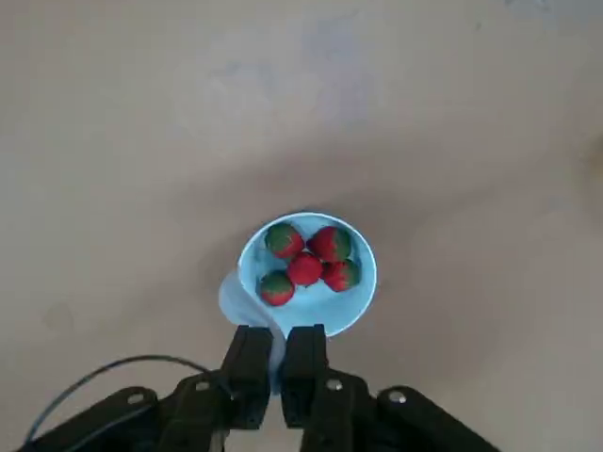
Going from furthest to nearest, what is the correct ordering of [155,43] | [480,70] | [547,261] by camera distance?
1. [547,261]
2. [480,70]
3. [155,43]

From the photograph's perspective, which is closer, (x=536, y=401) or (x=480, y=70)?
(x=480, y=70)

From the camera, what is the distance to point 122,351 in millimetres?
373

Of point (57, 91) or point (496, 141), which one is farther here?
point (496, 141)

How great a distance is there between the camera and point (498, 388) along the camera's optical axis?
1.365 ft

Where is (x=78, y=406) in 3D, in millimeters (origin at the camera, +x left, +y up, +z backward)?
(243, -190, -389)

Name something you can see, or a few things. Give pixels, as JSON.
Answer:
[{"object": "spoon", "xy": [237, 297]}]

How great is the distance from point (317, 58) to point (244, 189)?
13.0 cm

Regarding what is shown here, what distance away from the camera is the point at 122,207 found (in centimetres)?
33.2

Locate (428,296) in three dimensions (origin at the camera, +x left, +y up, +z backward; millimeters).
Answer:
(-128, -69, -376)

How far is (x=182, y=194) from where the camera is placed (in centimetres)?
33.2

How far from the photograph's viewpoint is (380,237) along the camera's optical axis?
35.5 cm

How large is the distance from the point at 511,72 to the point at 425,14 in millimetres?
93

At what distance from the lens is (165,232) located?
0.341 metres

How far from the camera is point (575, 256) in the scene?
37.4 centimetres

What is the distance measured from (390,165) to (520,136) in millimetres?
125

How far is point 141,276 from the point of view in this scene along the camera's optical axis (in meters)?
0.351

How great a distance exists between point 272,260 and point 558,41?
12.50 inches
